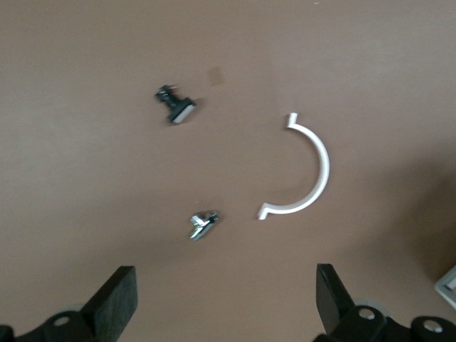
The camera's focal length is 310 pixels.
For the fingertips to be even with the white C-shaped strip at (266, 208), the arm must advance 0.377 m.
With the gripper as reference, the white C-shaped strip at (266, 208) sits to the right.
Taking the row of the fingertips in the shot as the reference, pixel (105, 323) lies below it.
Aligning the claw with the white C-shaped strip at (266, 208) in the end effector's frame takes 0.044 m to the right and 0.064 m down.
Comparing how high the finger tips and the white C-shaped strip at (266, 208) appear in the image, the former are lower.
